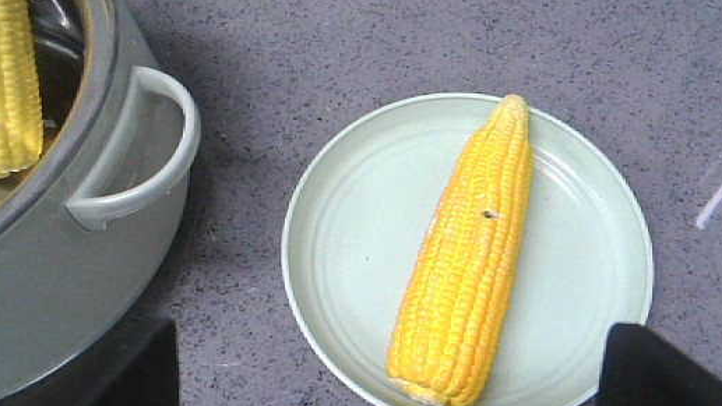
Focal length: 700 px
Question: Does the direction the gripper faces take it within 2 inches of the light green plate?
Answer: No.

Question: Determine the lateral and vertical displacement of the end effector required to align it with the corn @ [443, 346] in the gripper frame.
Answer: The in-plane displacement from the gripper axis to the corn @ [443, 346] amounts to 0.9 inches to the right and 4.2 inches down.

